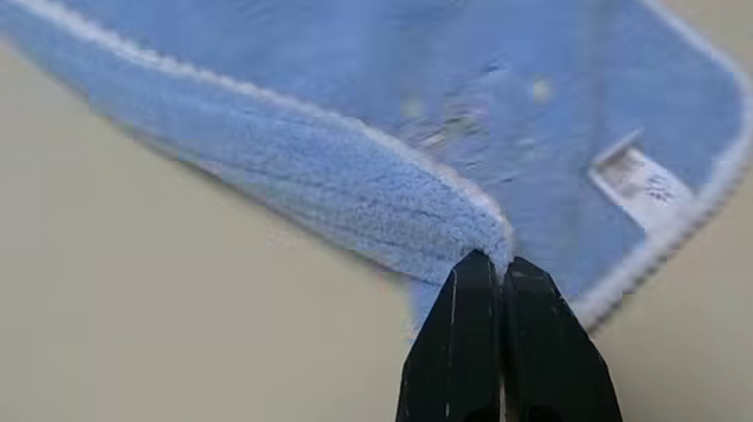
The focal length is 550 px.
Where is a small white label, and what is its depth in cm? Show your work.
Location: (636, 185)
Edge pixels: (609, 154), (675, 217)
Span in pixels = √((675 − 609)² + (217 − 154)²) = 91 px
True span ≈ 3.2 cm
Depth = focal length × true span ÷ span in pixels = 550 × 3.2 ÷ 91 = 19.3 cm
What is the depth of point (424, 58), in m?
0.18
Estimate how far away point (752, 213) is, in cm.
19.1
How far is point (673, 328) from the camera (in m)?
0.17
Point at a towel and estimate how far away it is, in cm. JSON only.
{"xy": [427, 75], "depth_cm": 17.9}
